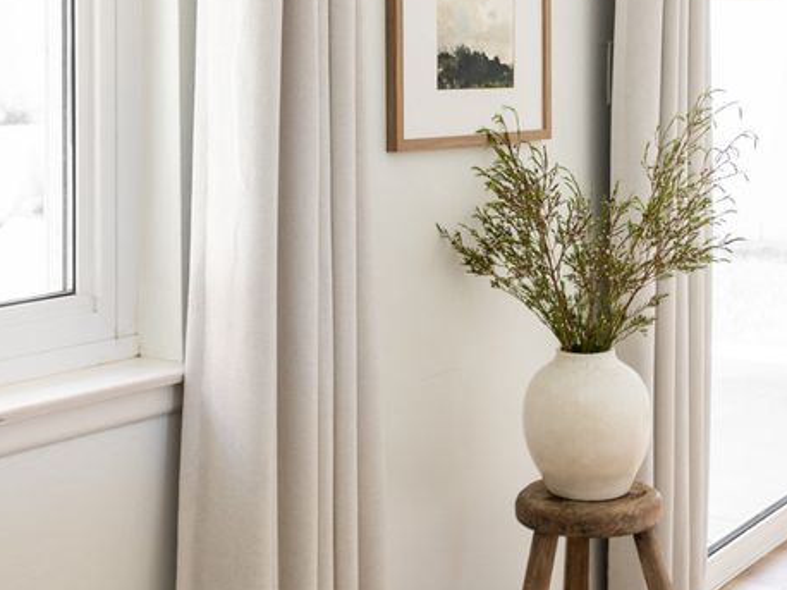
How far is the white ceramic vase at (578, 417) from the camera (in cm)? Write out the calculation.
Opposite edges: (586, 354), (586, 502)
Physical size ≈ 25.2 cm
Size in the image = 502 - 354 = 148 px
Focal length ≈ 1500 px
Distance = focal length × physical size / size in the image = 1500 × 25.2 / 148 = 255.4 cm
